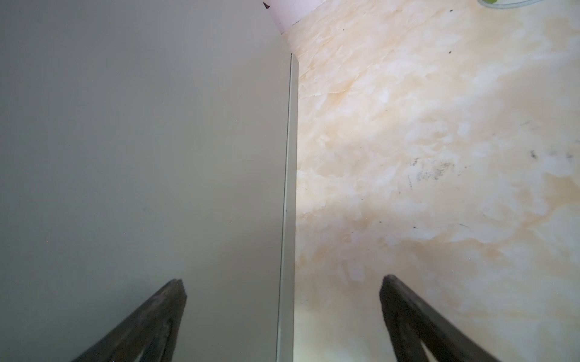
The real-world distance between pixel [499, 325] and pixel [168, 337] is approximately 6.8 in.
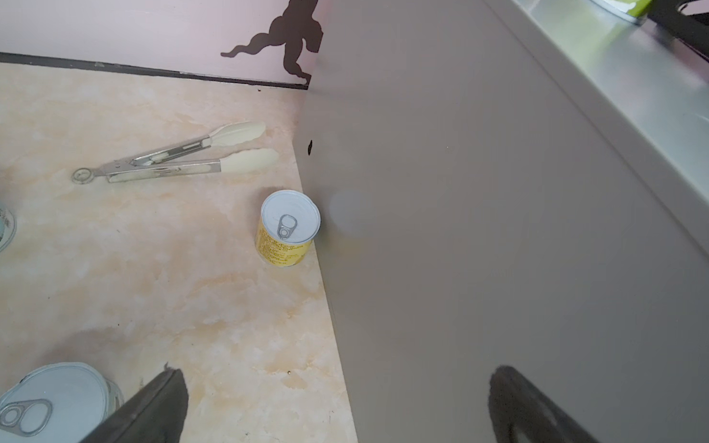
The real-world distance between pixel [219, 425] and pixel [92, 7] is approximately 22.1 in.
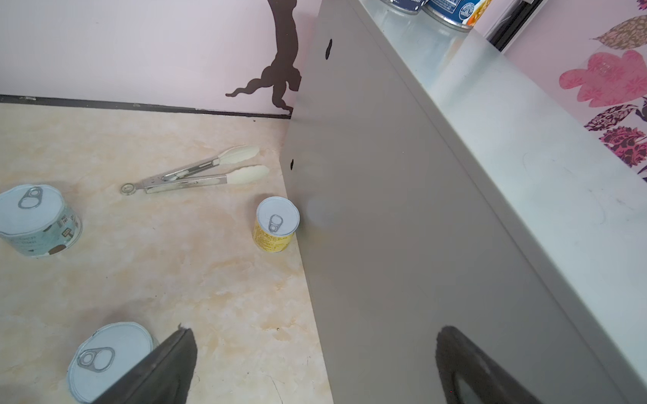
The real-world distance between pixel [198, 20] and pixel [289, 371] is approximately 24.0 in.
